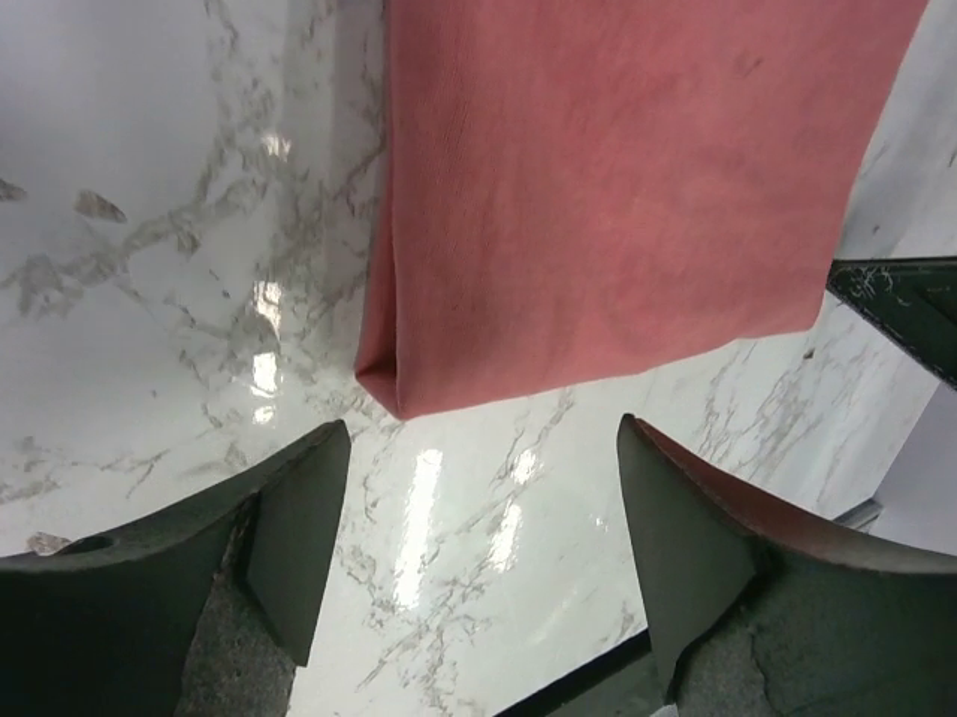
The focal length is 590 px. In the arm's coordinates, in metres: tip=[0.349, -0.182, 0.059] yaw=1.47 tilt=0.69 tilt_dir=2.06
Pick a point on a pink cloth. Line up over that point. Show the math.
Pink cloth: pixel (622, 172)
Where the gripper would land: (430, 390)
Error right in the image ≈ 0.071 m
Error up in the image ≈ 0.052 m
Image right, in the arm's axes = (cos(yaw), sin(yaw)) = (cos(1.47), sin(1.47)) = (0.101, 0.995)
Image up, in the arm's axes = (-sin(yaw), cos(yaw)) = (-0.995, 0.101)
Move = error right × image right + error up × image up = 0.071 × (0.101, 0.995) + 0.052 × (-0.995, 0.101) = (-0.045, 0.076) m
Goal = tip + move = (0.349, -0.182) + (-0.045, 0.076) = (0.304, -0.106) m
Length of the move = √((-0.045)² + 0.076²) = 0.088 m
Lined up before moving (within 0.02 m)? 0.088 ≥ 0.02, so no
